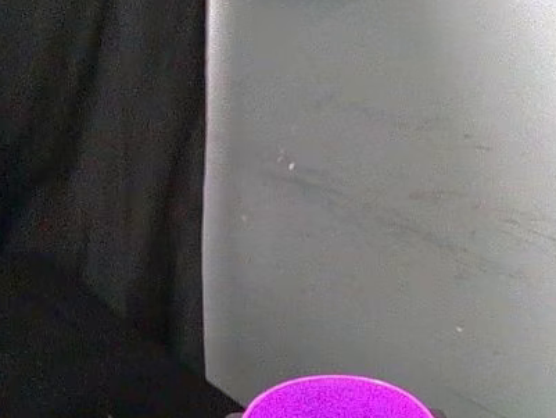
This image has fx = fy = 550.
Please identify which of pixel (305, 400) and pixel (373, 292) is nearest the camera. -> pixel (305, 400)
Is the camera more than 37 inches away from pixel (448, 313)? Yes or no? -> no
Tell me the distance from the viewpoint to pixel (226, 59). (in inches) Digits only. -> 36
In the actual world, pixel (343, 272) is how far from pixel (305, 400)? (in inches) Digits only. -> 26
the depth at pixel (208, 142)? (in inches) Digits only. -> 39
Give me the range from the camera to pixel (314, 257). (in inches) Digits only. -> 33
